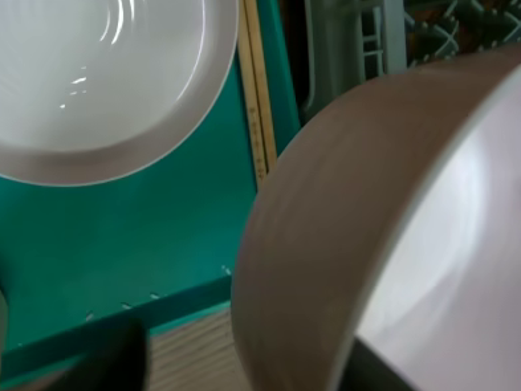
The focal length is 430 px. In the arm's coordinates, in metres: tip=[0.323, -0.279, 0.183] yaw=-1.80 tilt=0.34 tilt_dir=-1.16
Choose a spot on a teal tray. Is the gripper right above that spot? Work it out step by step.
Teal tray: at (112, 252)
Spot straight below the gripper: (231, 339)
Error right in the image ≈ -0.028 m
Error up in the image ≈ -0.056 m (as if seen from straight overhead; perspective puts the point's pixel above the landing spot)
Image right, in the arm's axes = (cos(yaw), sin(yaw)) = (cos(-1.80), sin(-1.80)) = (-0.227, -0.974)
Image up, in the arm's axes = (-sin(yaw), cos(yaw)) = (0.974, -0.227)
Move = error right × image right + error up × image up = -0.028 × (-0.227, -0.974) + (-0.056) × (0.974, -0.227) = (-0.048, 0.040) m
New position = tip + move = (0.323, -0.279) + (-0.048, 0.040) = (0.275, -0.239) m
Length of the move = √((-0.048)² + 0.040²) = 0.062 m
Lined up (within 0.02 m)? 0.062 ≥ 0.02, so no
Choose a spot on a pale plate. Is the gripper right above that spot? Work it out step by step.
Pale plate: at (47, 52)
Spot straight below the gripper: (231, 339)
Error right in the image ≈ -0.056 m
Error up in the image ≈ 0.067 m
Image right, in the arm's axes = (cos(yaw), sin(yaw)) = (cos(-1.80), sin(-1.80)) = (-0.227, -0.974)
Image up, in the arm's axes = (-sin(yaw), cos(yaw)) = (0.974, -0.227)
Move = error right × image right + error up × image up = -0.056 × (-0.227, -0.974) + 0.067 × (0.974, -0.227) = (0.078, 0.039) m
New position = tip + move = (0.323, -0.279) + (0.078, 0.039) = (0.401, -0.240) m
Length of the move = √(0.078² + 0.039²) = 0.087 m
Lined up (within 0.02 m)? 0.087 ≥ 0.02, so no
